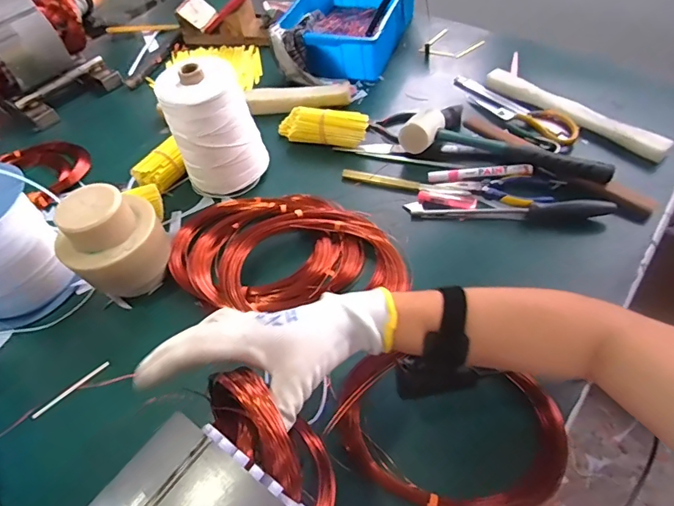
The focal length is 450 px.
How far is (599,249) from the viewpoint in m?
0.584

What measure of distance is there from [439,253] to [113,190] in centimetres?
40.9

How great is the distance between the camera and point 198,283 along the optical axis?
547 millimetres

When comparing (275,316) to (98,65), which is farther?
(98,65)

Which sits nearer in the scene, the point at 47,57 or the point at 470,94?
the point at 470,94

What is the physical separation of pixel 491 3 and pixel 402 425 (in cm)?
166.8

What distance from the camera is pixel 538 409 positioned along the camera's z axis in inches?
17.05

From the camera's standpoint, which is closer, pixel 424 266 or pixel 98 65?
pixel 424 266

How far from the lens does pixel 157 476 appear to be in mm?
258

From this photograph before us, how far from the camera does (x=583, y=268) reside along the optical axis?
595 millimetres

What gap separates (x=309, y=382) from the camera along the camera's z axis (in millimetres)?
323

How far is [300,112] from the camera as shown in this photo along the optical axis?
0.713 m

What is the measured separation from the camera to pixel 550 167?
600 millimetres

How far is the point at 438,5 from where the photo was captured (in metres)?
1.663

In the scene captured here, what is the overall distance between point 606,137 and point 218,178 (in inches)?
22.80

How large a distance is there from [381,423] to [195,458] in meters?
0.234

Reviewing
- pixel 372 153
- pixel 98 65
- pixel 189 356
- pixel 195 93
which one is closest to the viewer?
pixel 189 356

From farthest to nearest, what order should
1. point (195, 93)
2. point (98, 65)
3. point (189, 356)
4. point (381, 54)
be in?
point (98, 65)
point (381, 54)
point (195, 93)
point (189, 356)

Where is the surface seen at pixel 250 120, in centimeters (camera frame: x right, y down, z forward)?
(-12.4, -19.1, 65.8)

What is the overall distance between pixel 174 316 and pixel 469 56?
698 mm

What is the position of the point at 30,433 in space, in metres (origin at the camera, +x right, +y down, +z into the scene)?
(-0.318, 0.188, 0.488)

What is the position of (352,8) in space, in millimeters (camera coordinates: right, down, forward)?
(36, -550, 1019)

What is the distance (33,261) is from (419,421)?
505 mm
